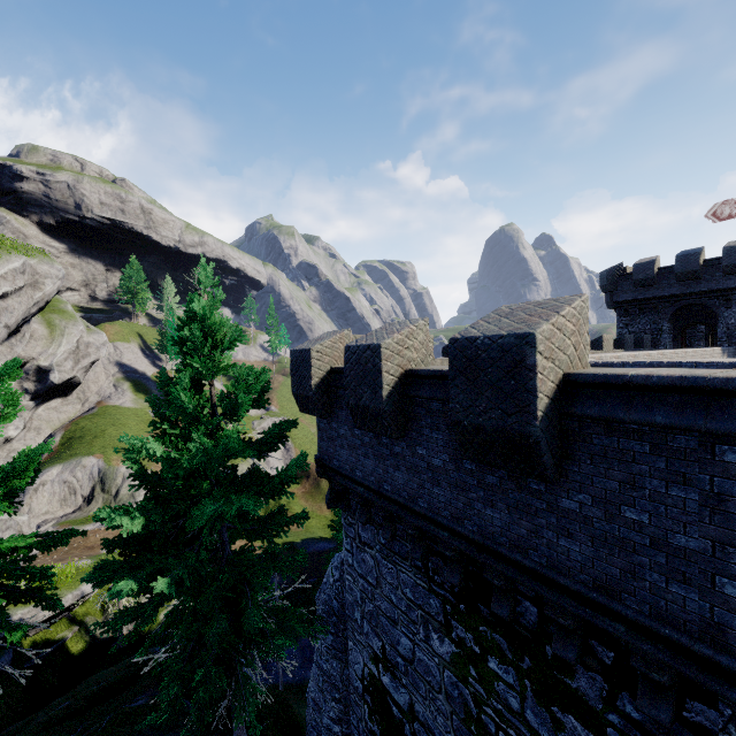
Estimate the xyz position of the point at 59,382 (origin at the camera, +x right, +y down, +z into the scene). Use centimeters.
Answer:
(-3548, 165, 4228)

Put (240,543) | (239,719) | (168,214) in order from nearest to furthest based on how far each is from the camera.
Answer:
(239,719), (240,543), (168,214)

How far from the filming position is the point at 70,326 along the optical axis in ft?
151

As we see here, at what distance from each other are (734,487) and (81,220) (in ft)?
277

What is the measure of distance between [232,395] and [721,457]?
8.19m

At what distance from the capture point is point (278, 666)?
1666 cm

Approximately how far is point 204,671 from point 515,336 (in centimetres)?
807

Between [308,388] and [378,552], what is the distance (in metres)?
4.33

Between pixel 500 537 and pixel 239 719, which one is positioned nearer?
pixel 500 537

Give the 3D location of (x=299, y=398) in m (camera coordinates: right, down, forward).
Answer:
(-1.86, 0.83, 9.99)

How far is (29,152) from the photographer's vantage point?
6869cm

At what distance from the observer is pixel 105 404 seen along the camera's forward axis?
159ft

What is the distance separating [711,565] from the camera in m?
3.38

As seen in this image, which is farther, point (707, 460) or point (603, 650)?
point (603, 650)

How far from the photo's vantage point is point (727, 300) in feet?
80.7

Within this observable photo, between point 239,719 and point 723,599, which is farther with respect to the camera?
point 239,719

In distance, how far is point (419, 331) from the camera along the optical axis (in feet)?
23.5

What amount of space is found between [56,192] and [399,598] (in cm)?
8182

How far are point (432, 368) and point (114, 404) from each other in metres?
55.0

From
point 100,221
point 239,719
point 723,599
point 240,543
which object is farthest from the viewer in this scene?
point 100,221

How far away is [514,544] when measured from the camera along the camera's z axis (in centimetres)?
512

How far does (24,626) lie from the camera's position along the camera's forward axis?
7.93m

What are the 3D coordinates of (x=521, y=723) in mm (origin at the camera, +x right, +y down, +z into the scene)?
(2399, 5561, 5750)
